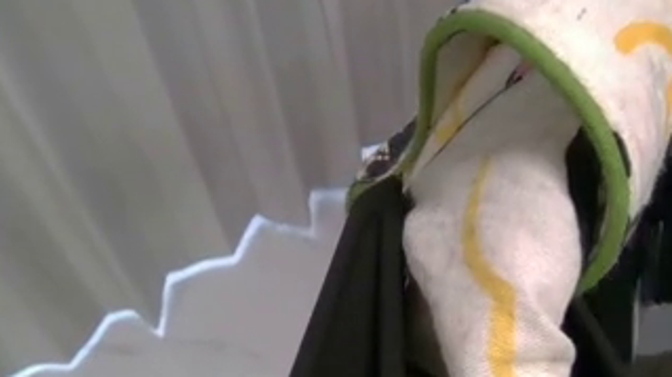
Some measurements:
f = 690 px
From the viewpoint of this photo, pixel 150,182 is 1.39 metres away.
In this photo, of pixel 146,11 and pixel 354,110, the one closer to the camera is pixel 146,11.
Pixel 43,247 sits 1.32 metres from the camera.
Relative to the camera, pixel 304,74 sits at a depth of 1.47 metres.
